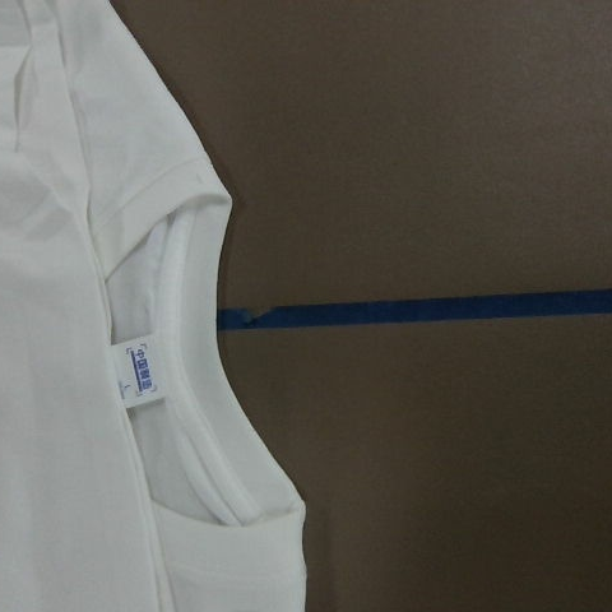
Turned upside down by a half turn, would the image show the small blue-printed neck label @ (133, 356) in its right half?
yes
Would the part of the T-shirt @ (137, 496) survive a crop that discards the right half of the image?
yes
